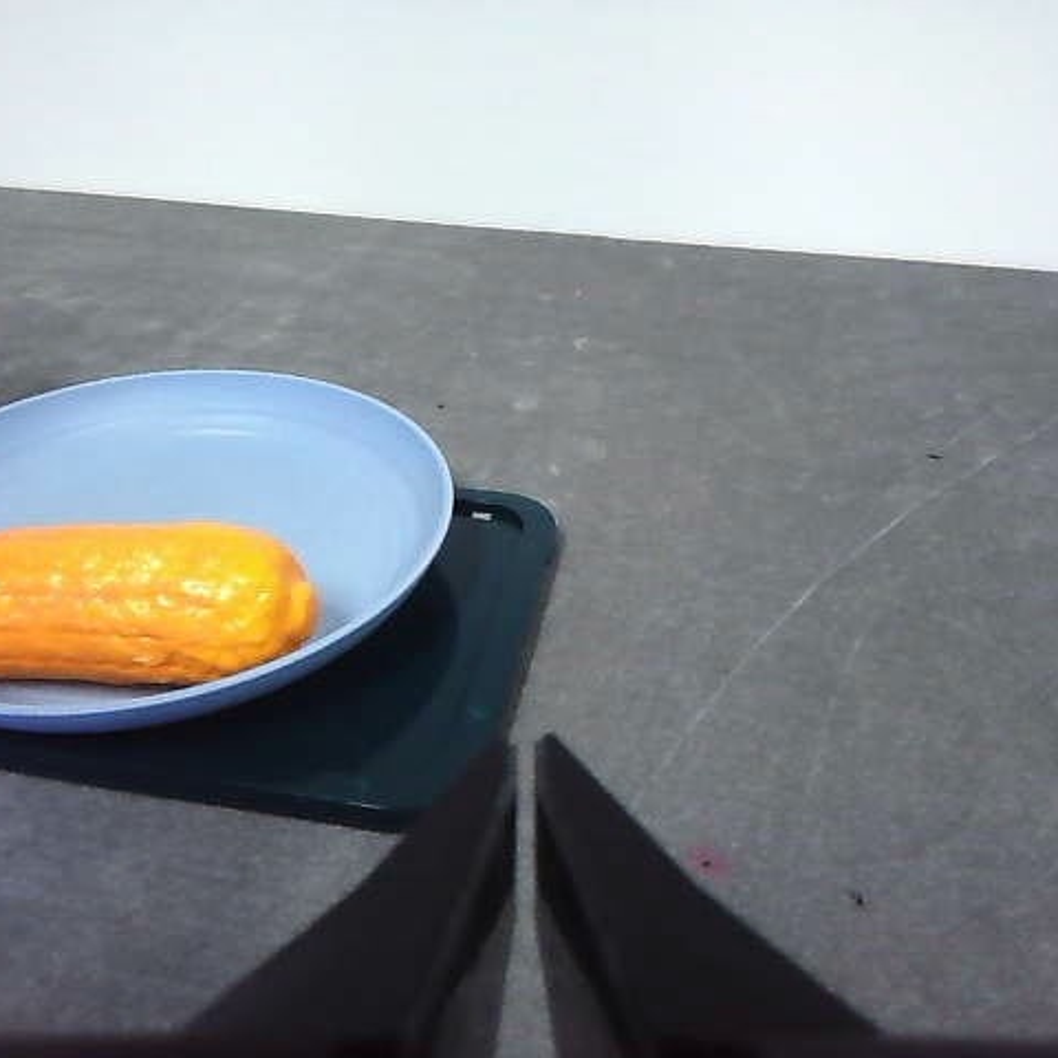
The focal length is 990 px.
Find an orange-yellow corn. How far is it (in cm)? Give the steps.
Pixel: (76, 602)
Edges: (78, 525), (78, 679)
Size in pixels = 679 - 525 = 154 px
Real size: about 4.5 cm
Distance from the camera = focal length * real size / size in pixels = 990 * 4.5 / 154 = 28.9 cm
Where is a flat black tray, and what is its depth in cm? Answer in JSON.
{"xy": [439, 695], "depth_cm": 30.4}
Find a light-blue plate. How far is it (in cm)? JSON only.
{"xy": [219, 452], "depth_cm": 41.0}
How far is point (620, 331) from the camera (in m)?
0.570
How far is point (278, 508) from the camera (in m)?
0.384
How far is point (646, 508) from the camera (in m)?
0.408
